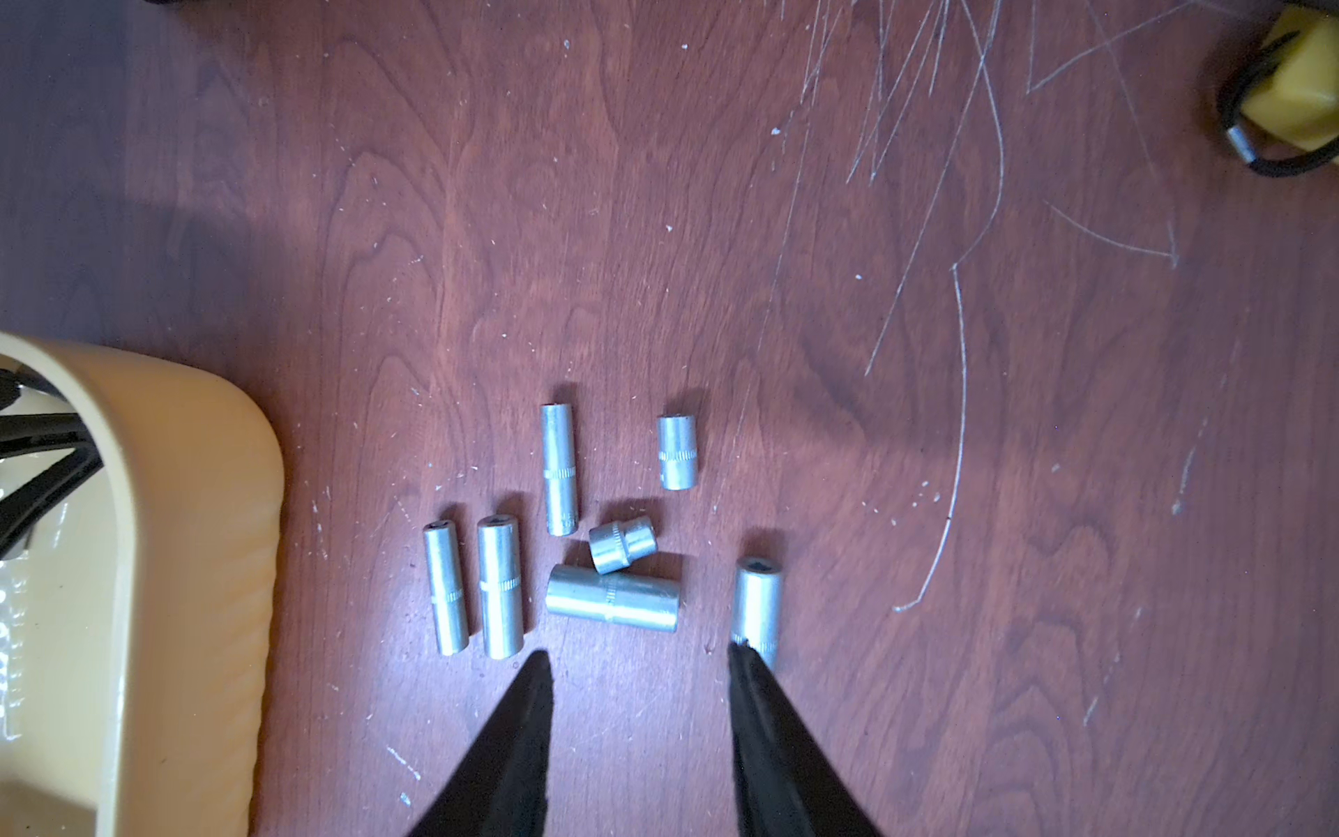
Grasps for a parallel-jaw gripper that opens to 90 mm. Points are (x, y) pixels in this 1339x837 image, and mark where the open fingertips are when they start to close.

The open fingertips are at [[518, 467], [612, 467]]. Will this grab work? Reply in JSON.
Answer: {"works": true}

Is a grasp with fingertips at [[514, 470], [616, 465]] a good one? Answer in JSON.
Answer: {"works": true}

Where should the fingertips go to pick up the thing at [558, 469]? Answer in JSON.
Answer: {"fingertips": [[522, 469], [607, 464]]}

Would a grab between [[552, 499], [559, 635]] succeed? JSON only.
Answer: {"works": false, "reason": "blocked"}

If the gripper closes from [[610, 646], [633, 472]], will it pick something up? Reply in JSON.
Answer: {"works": true}

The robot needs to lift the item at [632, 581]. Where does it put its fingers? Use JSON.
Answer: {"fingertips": [[614, 640], [623, 479]]}

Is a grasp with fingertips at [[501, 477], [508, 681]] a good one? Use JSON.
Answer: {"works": true}

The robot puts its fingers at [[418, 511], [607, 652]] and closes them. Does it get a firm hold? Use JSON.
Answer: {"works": false, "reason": "blocked"}

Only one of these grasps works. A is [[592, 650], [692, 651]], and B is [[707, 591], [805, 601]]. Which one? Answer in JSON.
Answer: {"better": "B", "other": "misses"}

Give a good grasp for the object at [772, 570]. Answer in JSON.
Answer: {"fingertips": [[702, 590], [810, 601]]}

